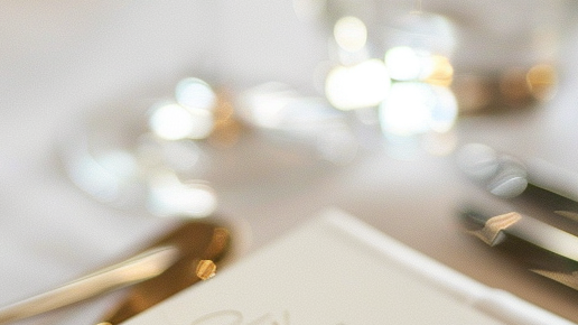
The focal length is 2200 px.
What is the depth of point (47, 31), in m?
0.595
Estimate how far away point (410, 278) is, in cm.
44.3
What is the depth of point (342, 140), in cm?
53.6
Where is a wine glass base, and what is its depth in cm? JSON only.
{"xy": [205, 161], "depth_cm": 53.1}
